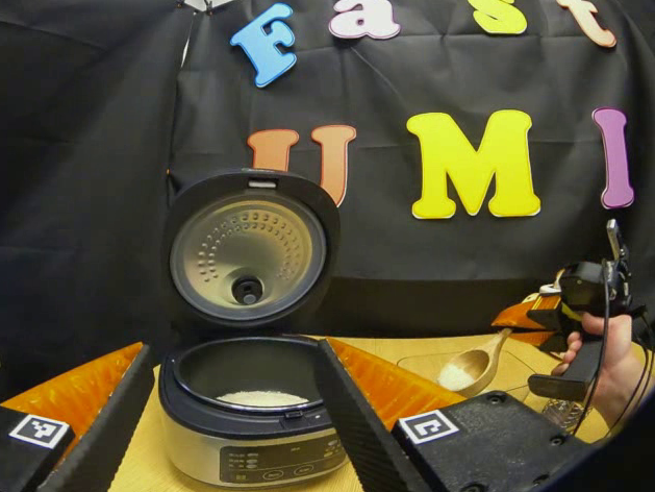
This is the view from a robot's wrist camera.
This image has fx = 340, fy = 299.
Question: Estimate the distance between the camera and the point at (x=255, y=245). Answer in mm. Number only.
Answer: 386

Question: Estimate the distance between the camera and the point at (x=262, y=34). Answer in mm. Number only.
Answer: 861

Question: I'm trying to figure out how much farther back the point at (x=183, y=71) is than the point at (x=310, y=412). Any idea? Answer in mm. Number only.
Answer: 653

